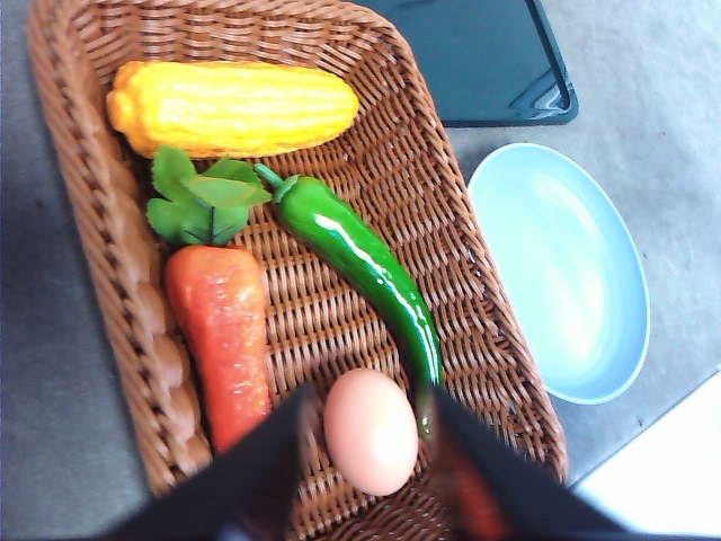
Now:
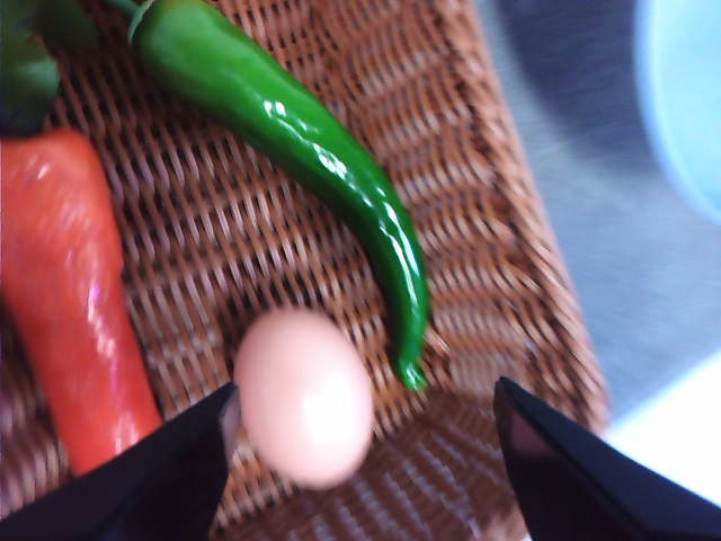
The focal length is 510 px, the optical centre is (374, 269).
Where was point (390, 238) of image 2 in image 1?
[419, 328]
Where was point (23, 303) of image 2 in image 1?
[214, 348]
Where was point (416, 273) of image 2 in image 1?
[434, 352]
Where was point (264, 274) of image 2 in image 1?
[334, 352]
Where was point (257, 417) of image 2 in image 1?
[346, 440]
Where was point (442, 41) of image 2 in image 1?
[451, 212]
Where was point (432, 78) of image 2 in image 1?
[444, 232]
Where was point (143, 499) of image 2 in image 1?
on the gripper
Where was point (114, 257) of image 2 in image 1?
[263, 325]
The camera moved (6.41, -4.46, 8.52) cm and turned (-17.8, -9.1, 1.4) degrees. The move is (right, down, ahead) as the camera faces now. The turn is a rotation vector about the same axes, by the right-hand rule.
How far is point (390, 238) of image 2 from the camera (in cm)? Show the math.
Match in image 1: (419, 328)
Lens distortion: small
With the camera's turn undone = (419, 328) rotated by (17.8, 9.1, -1.4) degrees = (504, 165)
Disparity in x = 504 − 390 = 114 px
Pixels from centre = 504 − 374 = 130 px
Depth = (focal length × move right − pixels from centre × move ahead) / disparity = (510 × 6.41 − 130 × 8.52) / 114 = (3269.1 − 1107.6) / 114 = 2161.5 / 114 = 19.0 cm
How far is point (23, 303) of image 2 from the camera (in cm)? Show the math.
Match in image 1: (214, 348)
Lens distortion: small
With the camera's turn undone = (214, 348) rotated by (17.8, 9.1, -1.4) degrees = (300, 191)
Disparity in x = 300 − 23 = 277 px
Pixels from centre = 300 − 374 = -74 px
Depth = (focal length × move right − pixels from centre × move ahead) / disparity = (510 × 6.41 − (-74) × 8.52) / 277 = (3269.1 − (-630.48)) / 277 = 3899.58 / 277 = 14.1 cm
